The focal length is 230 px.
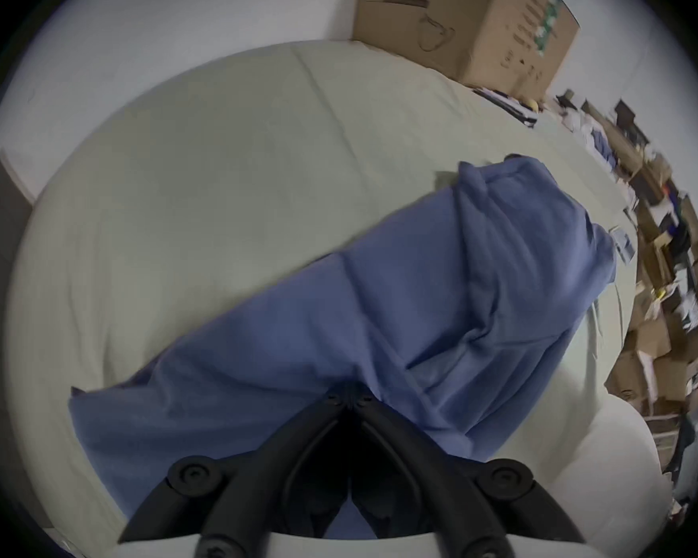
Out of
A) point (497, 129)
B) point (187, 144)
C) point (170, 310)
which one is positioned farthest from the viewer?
point (497, 129)

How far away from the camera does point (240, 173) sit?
0.138 metres

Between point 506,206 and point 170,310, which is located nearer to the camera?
point 170,310

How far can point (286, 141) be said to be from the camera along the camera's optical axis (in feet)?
0.504

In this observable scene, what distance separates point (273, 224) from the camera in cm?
12.4

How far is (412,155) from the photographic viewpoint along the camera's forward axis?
0.517 feet

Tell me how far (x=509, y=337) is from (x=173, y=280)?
0.226 meters

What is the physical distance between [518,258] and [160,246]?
0.858 feet

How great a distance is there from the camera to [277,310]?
0.106m

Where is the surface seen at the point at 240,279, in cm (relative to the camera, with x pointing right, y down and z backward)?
(-5.7, 0.0, -11.0)

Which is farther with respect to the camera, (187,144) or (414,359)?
(187,144)

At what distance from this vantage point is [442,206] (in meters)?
0.143

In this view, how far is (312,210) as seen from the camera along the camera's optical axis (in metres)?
0.129

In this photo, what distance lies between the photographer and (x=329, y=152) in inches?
5.94

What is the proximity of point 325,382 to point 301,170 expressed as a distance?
0.436 ft

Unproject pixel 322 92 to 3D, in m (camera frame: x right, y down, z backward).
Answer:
(-0.031, -0.208, -0.195)

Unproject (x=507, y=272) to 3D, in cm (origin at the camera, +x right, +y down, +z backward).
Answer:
(12.0, -0.6, -14.5)

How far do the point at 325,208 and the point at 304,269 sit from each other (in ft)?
0.134

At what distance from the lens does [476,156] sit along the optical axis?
0.561 ft

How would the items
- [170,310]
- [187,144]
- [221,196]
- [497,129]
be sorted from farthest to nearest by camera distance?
[497,129]
[187,144]
[221,196]
[170,310]

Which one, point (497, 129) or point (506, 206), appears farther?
point (497, 129)

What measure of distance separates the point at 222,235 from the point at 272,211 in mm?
33

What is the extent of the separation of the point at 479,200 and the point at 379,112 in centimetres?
13.0
